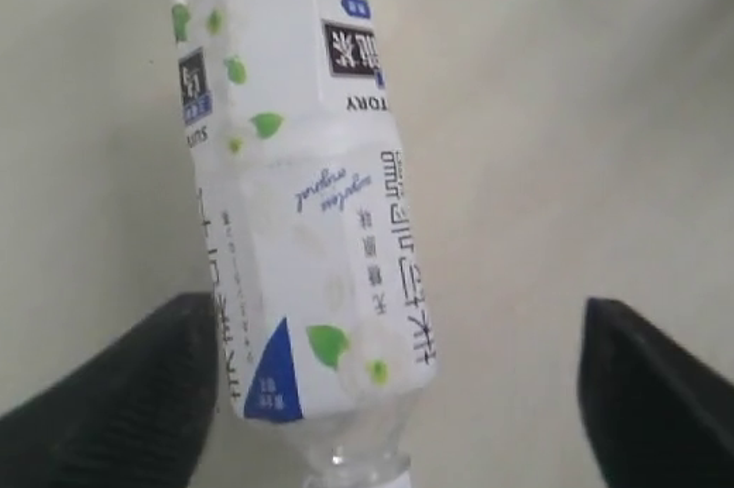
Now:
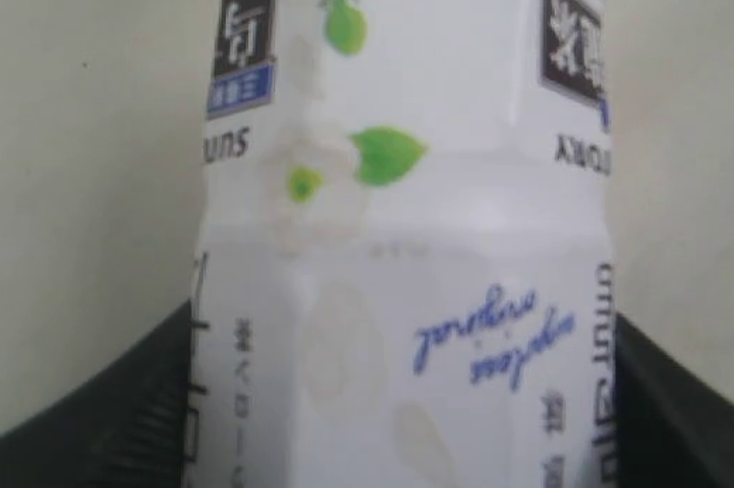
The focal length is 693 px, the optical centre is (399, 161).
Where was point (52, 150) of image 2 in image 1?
[131, 113]
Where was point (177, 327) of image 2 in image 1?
on the gripper
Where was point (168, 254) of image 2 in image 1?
hidden
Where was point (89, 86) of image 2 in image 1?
[151, 73]
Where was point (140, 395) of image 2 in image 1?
on the gripper
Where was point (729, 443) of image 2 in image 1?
on the gripper
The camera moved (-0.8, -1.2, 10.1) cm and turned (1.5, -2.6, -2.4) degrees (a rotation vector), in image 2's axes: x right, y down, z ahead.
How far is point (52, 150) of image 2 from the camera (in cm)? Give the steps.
In image 1: (131, 113)
Lens distortion: small
Corrected for the turn = (131, 113) rotated by (-1.5, 2.6, 2.4) degrees = (169, 122)
Shift in x = 169 − 52 = 117 px
Pixels from centre = 169 − 399 = -230 px
Depth = (focal length × move right − pixels from centre × move ahead) / shift = (693 × (-0.8) − (-230) × 10.1) / 117 = (-554.4 − (-2323)) / 117 = 1768.6 / 117 = 15.1 cm
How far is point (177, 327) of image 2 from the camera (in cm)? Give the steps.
In image 1: it moves with the camera, so can't triangulate
Depth ≈ 9.9 cm
